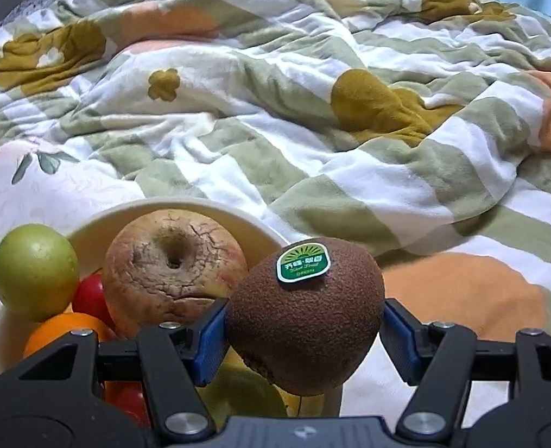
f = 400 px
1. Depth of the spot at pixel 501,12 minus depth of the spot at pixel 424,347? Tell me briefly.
60.9 cm behind.
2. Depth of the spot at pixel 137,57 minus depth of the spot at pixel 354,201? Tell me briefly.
27.8 cm behind.
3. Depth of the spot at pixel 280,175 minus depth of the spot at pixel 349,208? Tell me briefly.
11.7 cm behind.
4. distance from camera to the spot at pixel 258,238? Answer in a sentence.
The spot at pixel 258,238 sits about 20.6 cm away.
